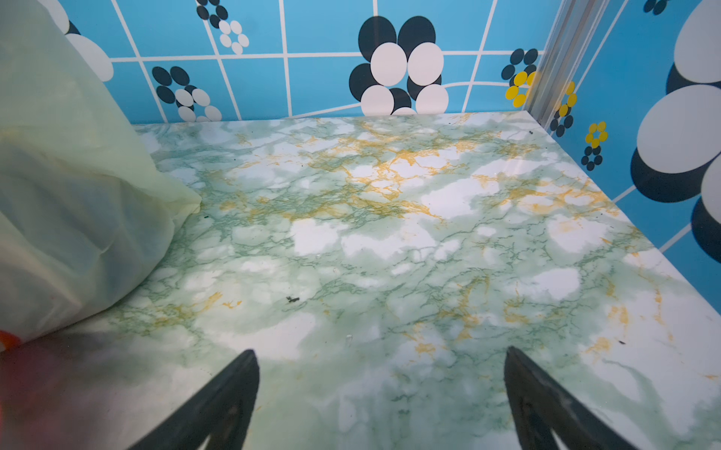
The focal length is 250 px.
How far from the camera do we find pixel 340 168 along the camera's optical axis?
29.8cm

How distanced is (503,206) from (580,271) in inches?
3.23

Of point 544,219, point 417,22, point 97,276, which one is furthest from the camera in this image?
point 417,22

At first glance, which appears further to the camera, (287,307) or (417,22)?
(417,22)

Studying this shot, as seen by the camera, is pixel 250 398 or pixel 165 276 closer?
pixel 250 398

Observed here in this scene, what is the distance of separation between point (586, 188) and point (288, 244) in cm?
31.4

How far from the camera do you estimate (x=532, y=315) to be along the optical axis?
18.3 cm

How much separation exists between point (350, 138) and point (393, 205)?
0.445 ft

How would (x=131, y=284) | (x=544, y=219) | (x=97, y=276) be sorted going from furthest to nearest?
(x=544, y=219) → (x=131, y=284) → (x=97, y=276)

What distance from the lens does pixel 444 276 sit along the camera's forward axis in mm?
203

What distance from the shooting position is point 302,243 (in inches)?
8.90

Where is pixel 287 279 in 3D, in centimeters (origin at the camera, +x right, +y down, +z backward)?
(-7.5, 4.7, -20.3)

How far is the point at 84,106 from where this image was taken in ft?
0.515

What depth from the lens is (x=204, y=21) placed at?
0.332m

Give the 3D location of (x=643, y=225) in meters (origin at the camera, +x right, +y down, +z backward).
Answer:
(0.295, 0.007, -0.283)

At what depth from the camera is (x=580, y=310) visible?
18.5 cm

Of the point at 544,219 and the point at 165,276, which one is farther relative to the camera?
the point at 544,219

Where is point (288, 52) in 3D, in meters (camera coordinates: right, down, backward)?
(-0.133, -0.225, -0.360)

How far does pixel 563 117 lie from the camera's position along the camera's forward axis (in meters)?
0.393

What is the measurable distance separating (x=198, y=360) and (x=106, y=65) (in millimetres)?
443

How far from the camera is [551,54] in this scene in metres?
0.372

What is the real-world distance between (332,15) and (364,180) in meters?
0.226

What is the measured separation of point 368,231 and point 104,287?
191mm
